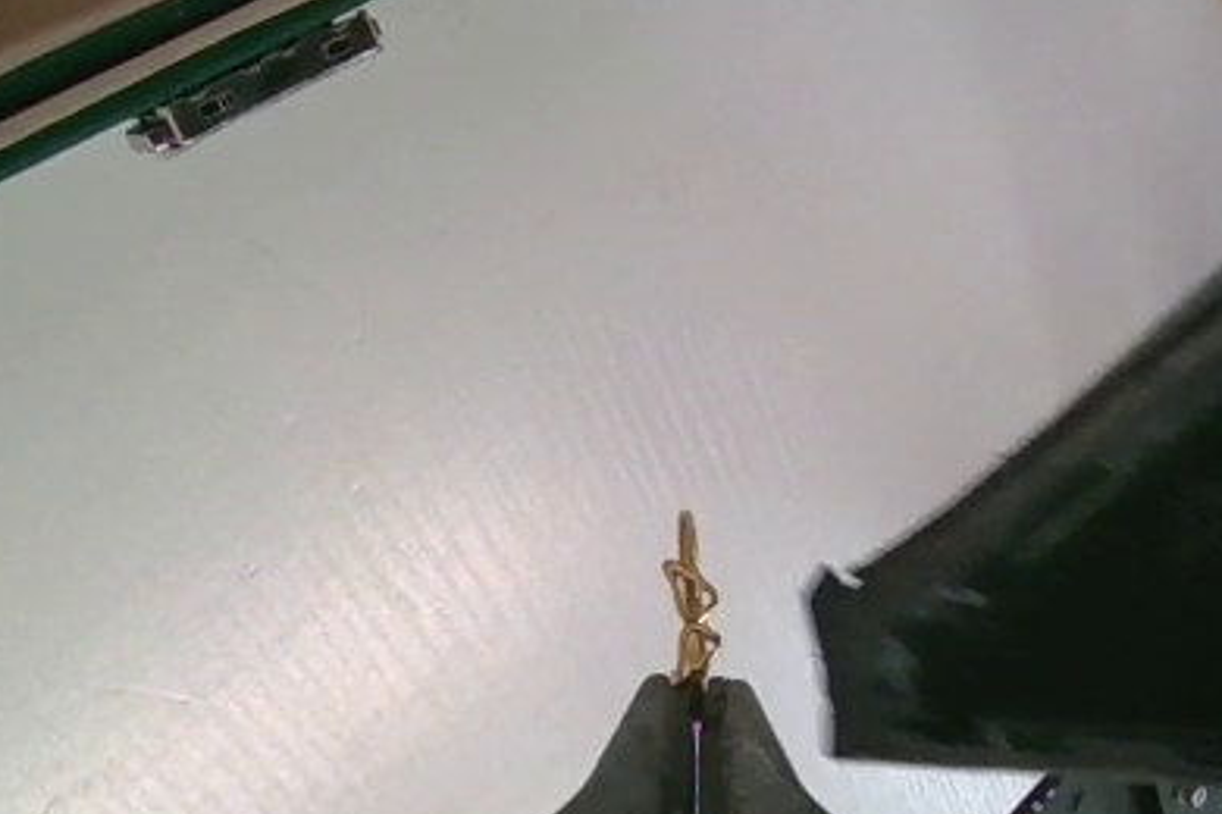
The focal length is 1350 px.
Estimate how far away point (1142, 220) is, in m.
0.41
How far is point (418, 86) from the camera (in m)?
0.25
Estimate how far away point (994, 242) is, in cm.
36.6
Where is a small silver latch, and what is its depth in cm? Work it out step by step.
Pixel: (330, 48)
Edges: (133, 146), (378, 27)
Size in the image = √((378 − 133)² + (146 − 27)²) = 272 px
Physical size ≈ 3.8 cm
Depth = focal length × physical size / size in the image = 1350 × 3.8 / 272 = 18.9 cm
